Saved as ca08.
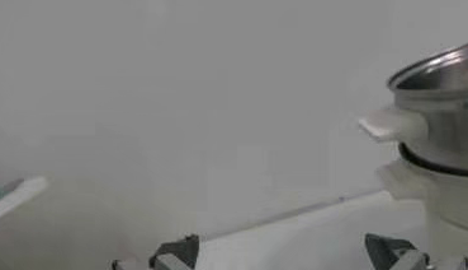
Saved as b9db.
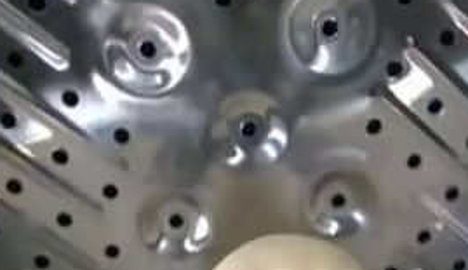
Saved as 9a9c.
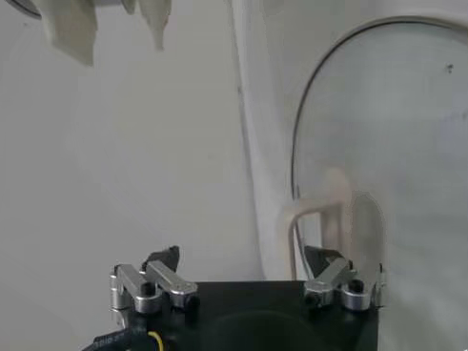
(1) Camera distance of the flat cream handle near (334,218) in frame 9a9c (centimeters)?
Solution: 28.5
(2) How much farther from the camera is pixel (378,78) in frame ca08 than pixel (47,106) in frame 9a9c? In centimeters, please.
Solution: 19.5
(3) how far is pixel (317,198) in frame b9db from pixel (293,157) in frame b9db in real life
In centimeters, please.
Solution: 2.2
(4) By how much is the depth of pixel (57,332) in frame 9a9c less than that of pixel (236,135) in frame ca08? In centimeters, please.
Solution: 17.3
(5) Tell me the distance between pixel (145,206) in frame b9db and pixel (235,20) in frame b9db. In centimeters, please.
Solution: 8.8
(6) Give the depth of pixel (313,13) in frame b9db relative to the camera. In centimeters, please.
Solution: 23.2
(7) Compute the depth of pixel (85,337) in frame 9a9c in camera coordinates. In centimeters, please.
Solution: 55.8
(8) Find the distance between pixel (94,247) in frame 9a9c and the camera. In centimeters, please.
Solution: 53.8
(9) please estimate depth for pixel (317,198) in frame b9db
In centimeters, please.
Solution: 24.9
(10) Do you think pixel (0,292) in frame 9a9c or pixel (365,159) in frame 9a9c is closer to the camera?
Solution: pixel (365,159) in frame 9a9c
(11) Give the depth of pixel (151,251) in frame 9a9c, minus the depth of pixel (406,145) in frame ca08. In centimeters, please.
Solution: 13.7
